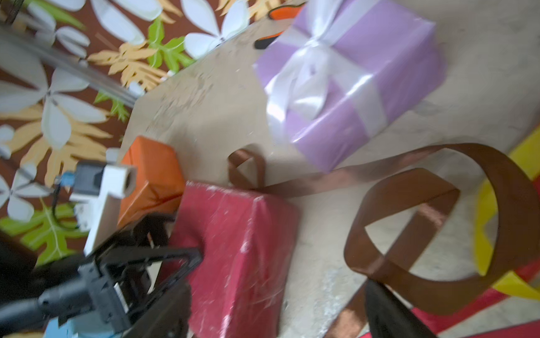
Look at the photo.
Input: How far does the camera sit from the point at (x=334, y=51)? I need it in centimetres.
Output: 18.0cm.
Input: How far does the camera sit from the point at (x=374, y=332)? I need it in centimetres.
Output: 8.8cm.
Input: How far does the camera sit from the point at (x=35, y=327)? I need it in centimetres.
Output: 21.5cm.
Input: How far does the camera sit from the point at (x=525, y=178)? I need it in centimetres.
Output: 13.0cm.
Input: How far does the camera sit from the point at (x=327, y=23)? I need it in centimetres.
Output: 19.2cm.
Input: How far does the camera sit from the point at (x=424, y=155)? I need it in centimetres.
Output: 19.0cm.
